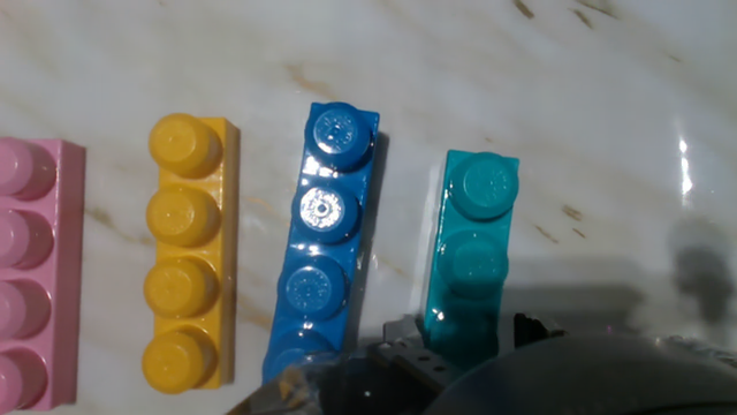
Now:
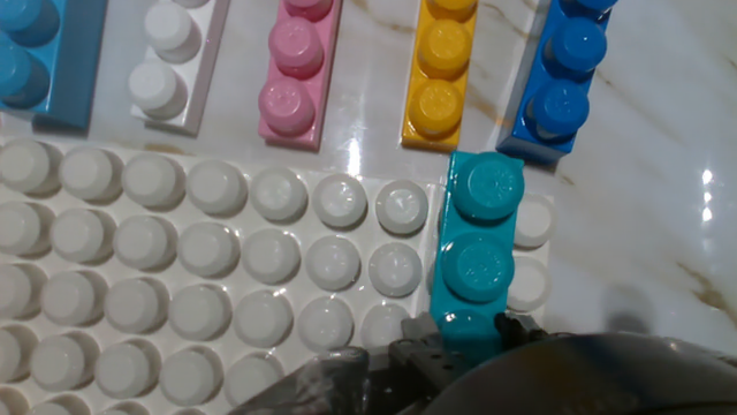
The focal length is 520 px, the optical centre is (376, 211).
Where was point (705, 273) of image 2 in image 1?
out of view
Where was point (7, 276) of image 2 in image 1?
out of view
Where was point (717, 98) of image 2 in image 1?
[525, 272]
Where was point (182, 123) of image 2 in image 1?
out of view
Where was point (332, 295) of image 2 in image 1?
out of view
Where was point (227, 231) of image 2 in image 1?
out of view
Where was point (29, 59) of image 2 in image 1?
out of view
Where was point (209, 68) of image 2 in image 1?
out of view
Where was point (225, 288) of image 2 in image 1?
out of view
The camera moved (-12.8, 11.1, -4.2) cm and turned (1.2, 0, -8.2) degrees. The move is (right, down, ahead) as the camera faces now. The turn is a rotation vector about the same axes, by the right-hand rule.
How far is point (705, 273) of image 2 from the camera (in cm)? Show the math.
In image 1: out of view, so can't triangulate
Depth ~ 29.3 cm
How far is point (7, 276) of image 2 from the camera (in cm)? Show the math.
In image 1: out of view, so can't triangulate
Depth ~ 25.6 cm
